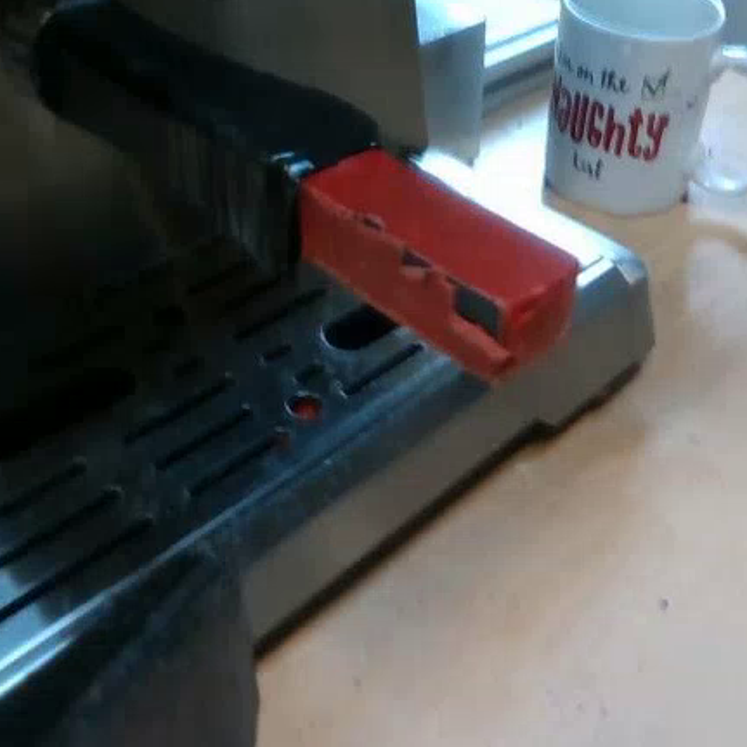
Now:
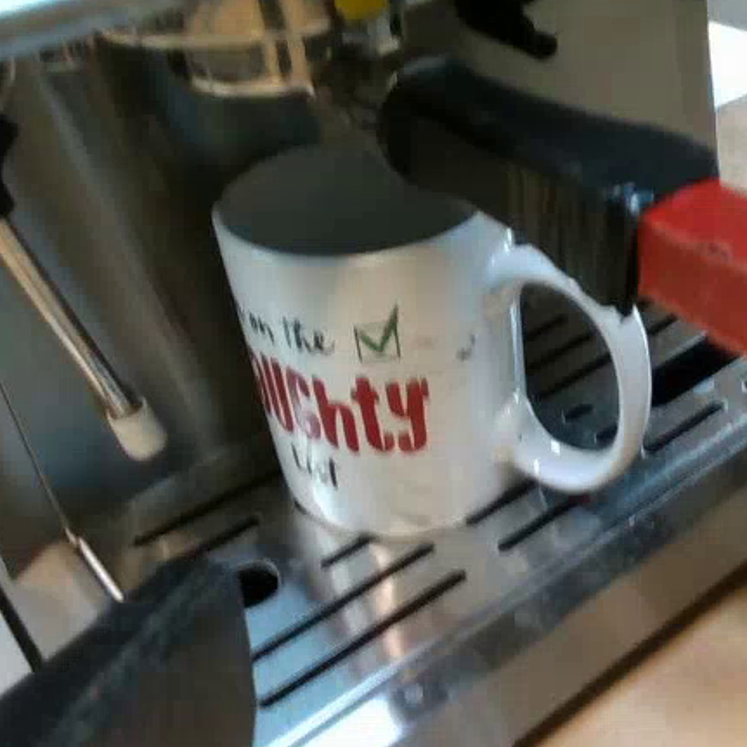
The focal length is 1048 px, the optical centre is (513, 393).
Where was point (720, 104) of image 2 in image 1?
[426, 43]
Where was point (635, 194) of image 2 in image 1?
[293, 164]
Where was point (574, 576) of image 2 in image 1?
[268, 516]
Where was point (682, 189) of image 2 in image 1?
[342, 159]
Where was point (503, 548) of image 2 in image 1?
[195, 492]
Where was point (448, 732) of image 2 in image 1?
hidden
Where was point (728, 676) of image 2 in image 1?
[423, 602]
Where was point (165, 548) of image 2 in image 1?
out of view
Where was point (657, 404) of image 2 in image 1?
[357, 346]
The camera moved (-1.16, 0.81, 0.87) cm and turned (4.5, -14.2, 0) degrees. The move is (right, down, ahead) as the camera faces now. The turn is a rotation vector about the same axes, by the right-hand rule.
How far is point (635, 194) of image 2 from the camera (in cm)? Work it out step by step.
Match in image 1: (293, 164)
Lens distortion: small
Without the rotation = (293, 164) rotated by (-4.5, 14.2, 0) degrees = (557, 253)
Shift in x = 557 - 635 = -78 px
Pixels from centre = 557 - 513 = 44 px
Depth = (focal length * move right - pixels from centre * move ahead) / shift = (1048 * (-1.16) - 44 * 0.87) / (-78) = (-1215.68 - 38.28) / (-78) = -1253.96 / (-78) = 16.1 cm
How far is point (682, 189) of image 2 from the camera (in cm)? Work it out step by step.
Match in image 1: (342, 159)
Lens distortion: small
Without the rotation = (342, 159) rotated by (-4.5, 14.2, 0) degrees = (604, 246)
Shift in x = 604 - 682 = -78 px
Pixels from centre = 604 - 513 = 91 px
Depth = (focal length * move right - pixels from centre * move ahead) / shift = (1048 * (-1.16) - 91 * 0.87) / (-78) = (-1215.68 - 79.17) / (-78) = -1294.85 / (-78) = 16.6 cm
